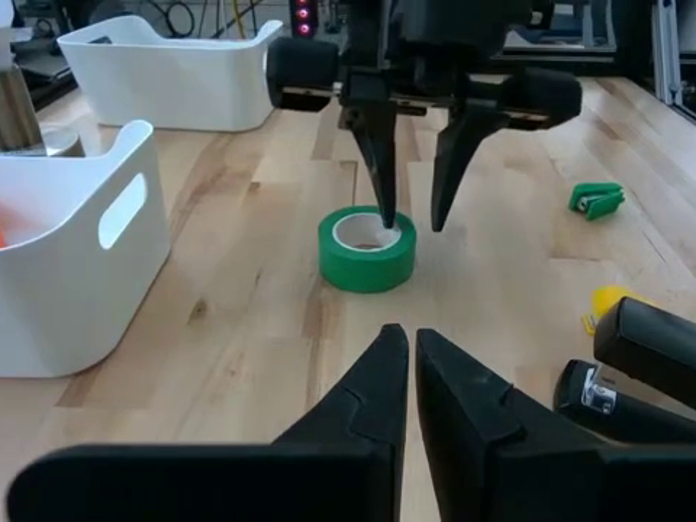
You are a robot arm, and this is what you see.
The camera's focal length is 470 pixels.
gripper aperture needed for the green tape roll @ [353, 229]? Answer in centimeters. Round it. About 6 centimeters.
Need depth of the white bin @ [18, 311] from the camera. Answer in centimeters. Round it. I'd estimate 19 centimeters.
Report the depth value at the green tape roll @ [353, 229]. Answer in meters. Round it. 0.31 meters.
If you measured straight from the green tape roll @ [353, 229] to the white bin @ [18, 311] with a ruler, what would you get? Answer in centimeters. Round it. Looks like 18 centimeters.
